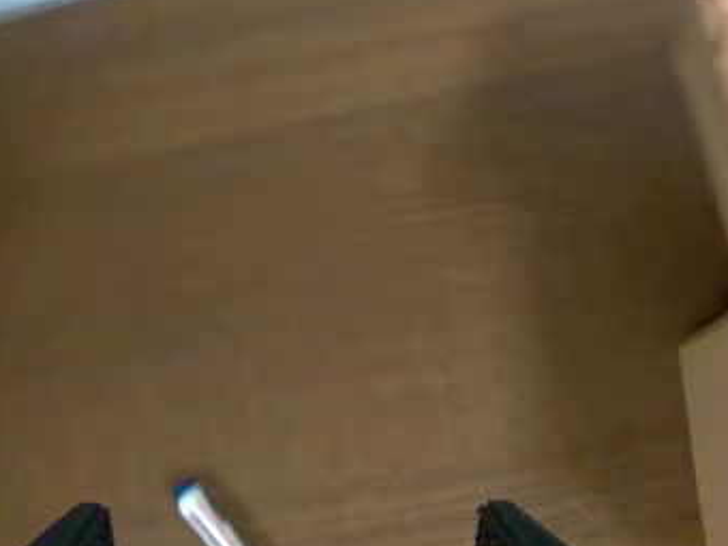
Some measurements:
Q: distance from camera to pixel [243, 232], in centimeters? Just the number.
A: 43.9
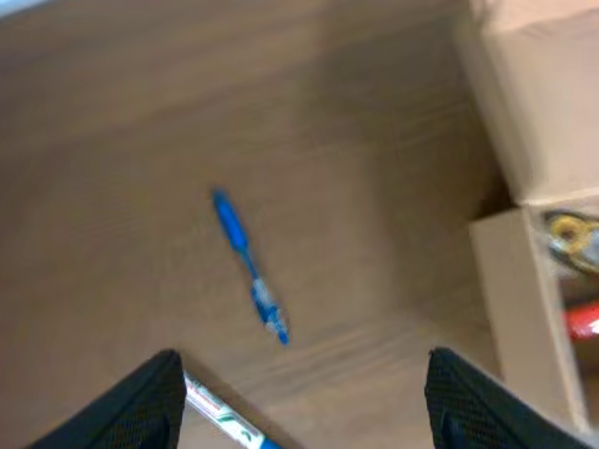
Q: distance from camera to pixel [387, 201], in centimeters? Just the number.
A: 34.1
